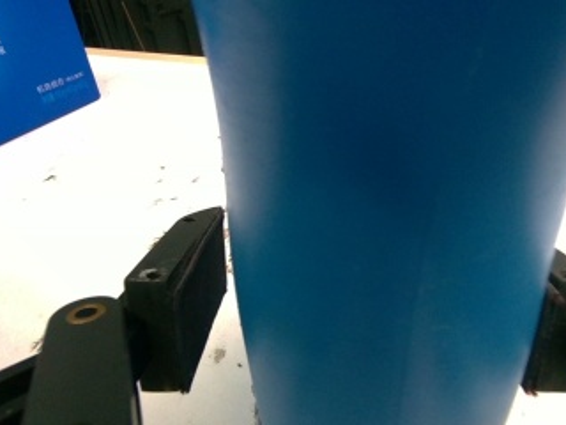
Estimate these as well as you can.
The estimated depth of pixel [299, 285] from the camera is 7.2 cm.
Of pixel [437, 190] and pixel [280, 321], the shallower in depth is pixel [437, 190].
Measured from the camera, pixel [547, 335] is 6.7 cm away.
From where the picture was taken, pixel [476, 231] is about 6.0 cm away.
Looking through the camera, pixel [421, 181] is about 5.7 cm away.
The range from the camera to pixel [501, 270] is 6.5 cm.
